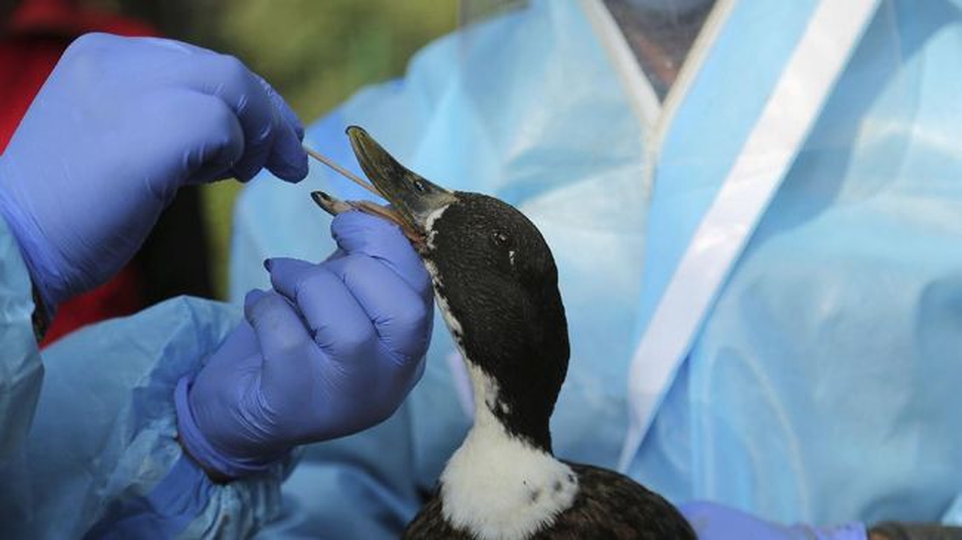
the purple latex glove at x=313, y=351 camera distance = 80.6 cm
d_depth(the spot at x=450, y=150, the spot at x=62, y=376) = 16.5 cm
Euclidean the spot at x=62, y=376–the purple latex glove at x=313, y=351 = 16.4 cm
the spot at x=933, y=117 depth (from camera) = 97.3 cm
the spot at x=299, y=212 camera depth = 107.1 cm
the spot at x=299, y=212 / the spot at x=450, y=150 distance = 9.4 cm
